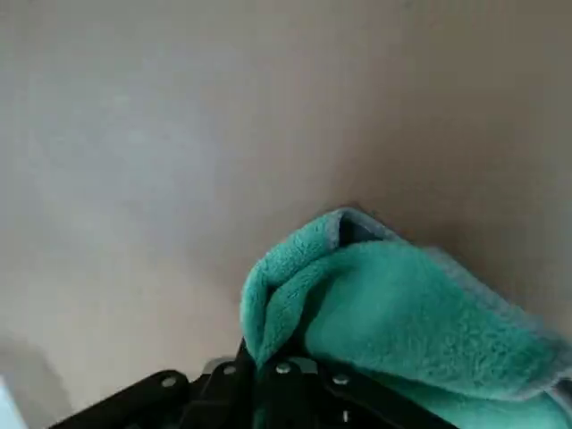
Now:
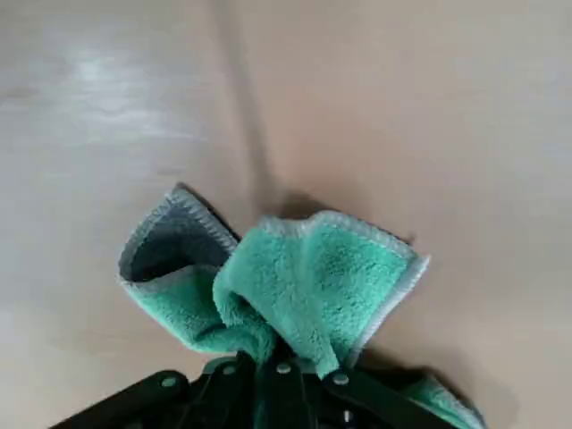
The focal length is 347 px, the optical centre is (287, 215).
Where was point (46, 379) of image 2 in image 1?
out of view
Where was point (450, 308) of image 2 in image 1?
out of view
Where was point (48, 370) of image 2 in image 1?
out of view
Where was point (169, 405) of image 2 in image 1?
on the gripper
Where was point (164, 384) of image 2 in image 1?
on the gripper
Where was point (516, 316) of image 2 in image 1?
out of view
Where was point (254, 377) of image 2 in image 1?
on the gripper
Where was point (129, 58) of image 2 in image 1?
out of view
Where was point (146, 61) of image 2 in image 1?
out of view
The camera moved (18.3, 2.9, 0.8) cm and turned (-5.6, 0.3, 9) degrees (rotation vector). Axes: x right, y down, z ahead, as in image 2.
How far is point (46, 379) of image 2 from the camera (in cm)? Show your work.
In image 1: out of view, so can't triangulate
Depth by eye ~ 25.3 cm
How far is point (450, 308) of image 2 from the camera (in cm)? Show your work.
In image 1: out of view, so can't triangulate
Depth by eye ~ 13.3 cm
